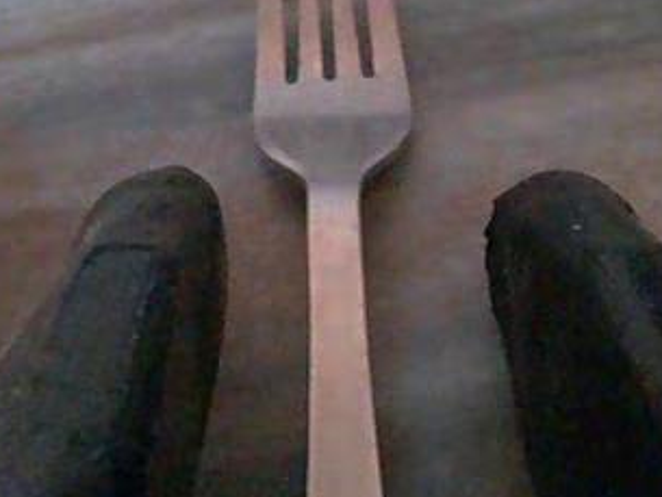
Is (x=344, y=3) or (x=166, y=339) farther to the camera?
(x=344, y=3)

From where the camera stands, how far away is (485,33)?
134mm

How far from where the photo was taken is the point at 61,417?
62 millimetres

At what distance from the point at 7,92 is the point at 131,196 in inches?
1.97

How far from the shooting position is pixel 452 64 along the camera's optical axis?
130 millimetres

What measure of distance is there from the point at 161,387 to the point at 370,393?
0.098 feet

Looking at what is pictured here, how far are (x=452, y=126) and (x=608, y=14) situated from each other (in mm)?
34

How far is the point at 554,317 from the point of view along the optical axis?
0.289 feet

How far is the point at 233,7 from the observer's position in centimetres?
14.3

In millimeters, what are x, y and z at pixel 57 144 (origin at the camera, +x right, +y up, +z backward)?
(-41, 16, -128)

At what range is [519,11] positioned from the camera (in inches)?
5.36

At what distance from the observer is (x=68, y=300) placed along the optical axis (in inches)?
2.96

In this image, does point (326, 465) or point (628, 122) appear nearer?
point (326, 465)

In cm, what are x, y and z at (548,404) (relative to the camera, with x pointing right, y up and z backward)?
(2.2, -1.6, -9.2)

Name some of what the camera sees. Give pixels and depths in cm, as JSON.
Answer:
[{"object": "fork", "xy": [328, 111], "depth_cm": 12.4}]

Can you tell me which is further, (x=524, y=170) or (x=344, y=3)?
(x=344, y=3)

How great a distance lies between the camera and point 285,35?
13.7cm

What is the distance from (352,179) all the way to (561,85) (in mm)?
35
